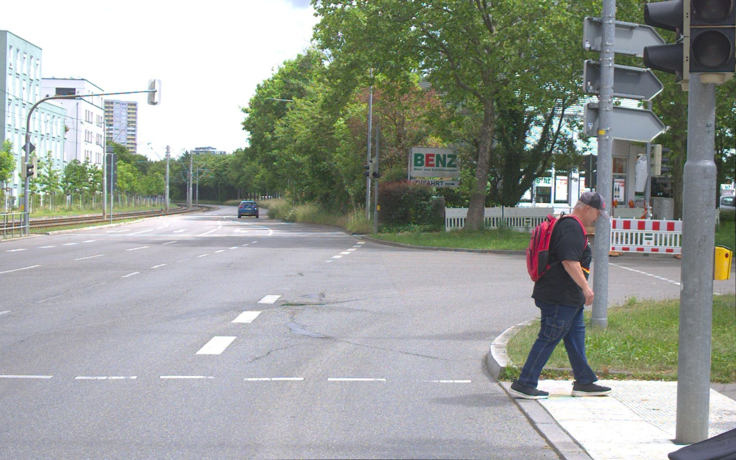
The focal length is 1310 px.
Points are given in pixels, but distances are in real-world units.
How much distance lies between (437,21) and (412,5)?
98 centimetres

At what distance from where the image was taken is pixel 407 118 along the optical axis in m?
60.5

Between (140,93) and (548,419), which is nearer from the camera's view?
(548,419)

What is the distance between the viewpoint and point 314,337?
14504mm

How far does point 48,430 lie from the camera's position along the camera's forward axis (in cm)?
873

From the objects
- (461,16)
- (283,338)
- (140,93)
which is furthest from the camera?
(140,93)

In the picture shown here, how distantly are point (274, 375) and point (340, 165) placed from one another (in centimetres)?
5442

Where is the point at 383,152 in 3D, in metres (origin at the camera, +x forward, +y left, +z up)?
(57.79, -0.77, 3.18)

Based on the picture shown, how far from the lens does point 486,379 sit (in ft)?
37.5

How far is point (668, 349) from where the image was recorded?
12.6m

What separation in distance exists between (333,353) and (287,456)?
5.08 meters

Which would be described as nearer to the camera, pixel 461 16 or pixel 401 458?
pixel 401 458

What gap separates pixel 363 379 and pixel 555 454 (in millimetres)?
3469

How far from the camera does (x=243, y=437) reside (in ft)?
28.2

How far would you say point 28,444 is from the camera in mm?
8236

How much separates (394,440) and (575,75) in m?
37.9

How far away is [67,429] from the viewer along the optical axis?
28.9 ft

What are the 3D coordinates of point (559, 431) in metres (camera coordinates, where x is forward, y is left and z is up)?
(8.72, -1.29, -1.36)

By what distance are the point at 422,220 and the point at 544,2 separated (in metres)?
16.7

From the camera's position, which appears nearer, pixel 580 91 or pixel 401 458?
pixel 401 458

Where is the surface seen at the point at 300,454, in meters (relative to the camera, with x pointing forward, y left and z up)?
(7.95, 0.40, -1.38)

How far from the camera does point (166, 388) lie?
1058 centimetres

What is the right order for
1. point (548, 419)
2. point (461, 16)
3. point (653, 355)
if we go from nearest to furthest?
point (548, 419) < point (653, 355) < point (461, 16)
